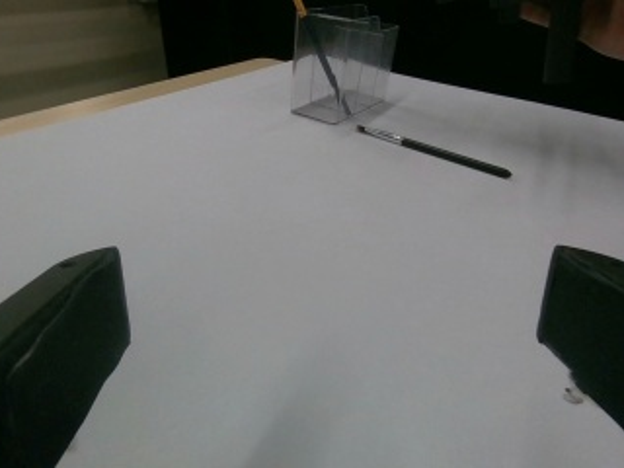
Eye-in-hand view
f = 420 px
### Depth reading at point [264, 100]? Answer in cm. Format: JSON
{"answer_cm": 48.9}

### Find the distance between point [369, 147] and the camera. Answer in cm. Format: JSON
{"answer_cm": 40.2}

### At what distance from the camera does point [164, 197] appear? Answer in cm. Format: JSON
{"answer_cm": 29.5}

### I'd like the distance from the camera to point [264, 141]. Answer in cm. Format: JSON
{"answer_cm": 39.2}

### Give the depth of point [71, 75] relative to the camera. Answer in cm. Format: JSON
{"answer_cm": 141.2}

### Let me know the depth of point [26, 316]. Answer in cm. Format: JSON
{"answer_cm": 6.2}

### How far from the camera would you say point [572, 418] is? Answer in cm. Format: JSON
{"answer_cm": 18.2}

